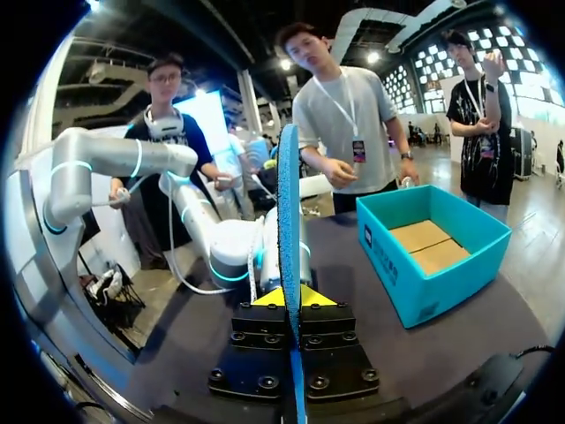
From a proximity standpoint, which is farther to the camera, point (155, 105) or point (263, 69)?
point (263, 69)

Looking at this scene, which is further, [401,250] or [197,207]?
[197,207]

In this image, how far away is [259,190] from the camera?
294.3cm

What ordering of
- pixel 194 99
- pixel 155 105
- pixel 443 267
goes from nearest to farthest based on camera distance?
pixel 443 267
pixel 155 105
pixel 194 99

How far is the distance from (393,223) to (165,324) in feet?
2.581

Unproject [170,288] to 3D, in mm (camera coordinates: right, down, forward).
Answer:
(-1471, 843, 1724)

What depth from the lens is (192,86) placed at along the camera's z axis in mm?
3977

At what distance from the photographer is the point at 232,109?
4996 millimetres

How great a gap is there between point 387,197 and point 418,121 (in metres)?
7.184

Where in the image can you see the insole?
[289, 194]

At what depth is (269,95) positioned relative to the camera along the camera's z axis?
563.0cm

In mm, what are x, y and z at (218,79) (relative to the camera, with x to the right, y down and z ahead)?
(-2400, -4328, 4268)

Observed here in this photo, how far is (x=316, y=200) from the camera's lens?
3.198 meters

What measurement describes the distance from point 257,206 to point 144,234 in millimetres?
1958

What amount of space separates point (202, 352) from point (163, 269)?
8.318 feet

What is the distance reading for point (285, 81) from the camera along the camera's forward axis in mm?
5416

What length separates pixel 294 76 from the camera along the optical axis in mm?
5297

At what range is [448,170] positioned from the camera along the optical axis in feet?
10.995
